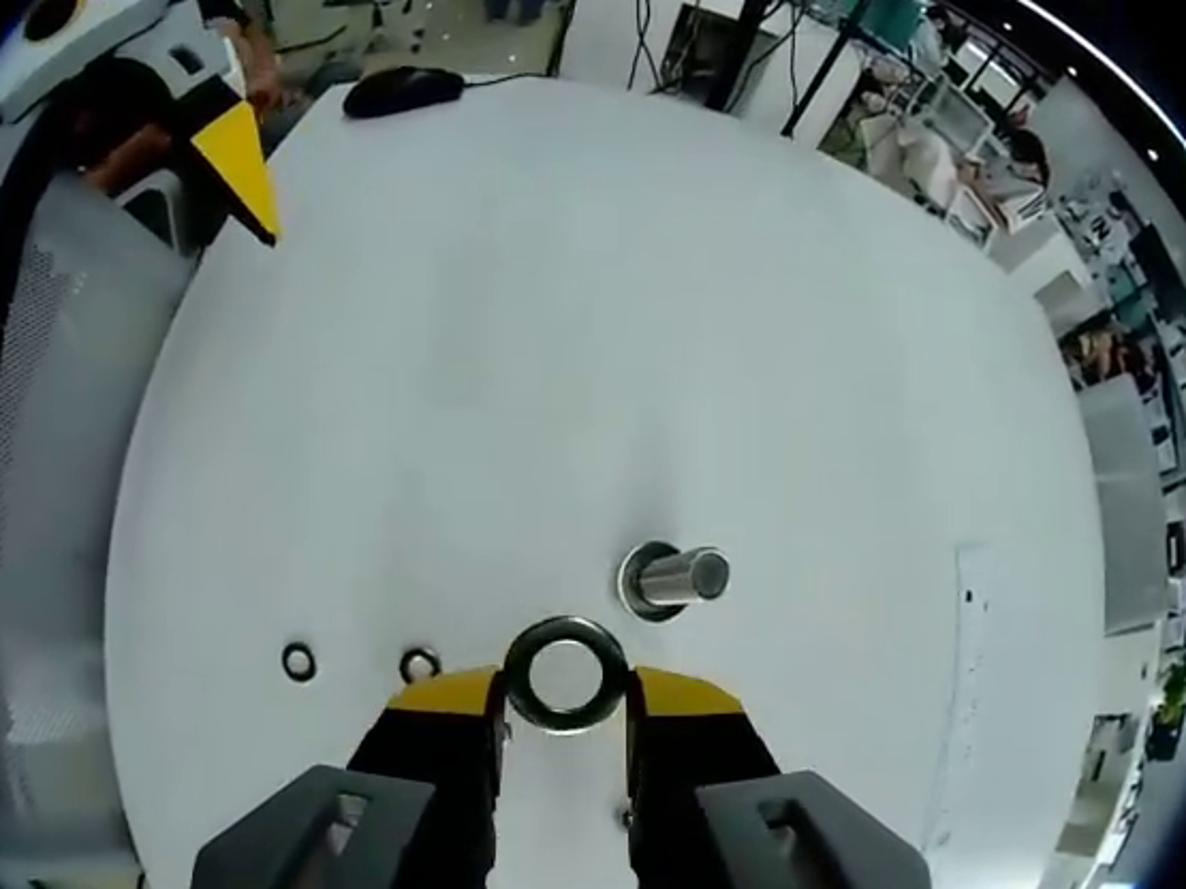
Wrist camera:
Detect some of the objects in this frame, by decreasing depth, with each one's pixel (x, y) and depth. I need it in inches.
metal peg with base: [657, 580], 6.4 in
small black ring: [616, 672], 4.9 in

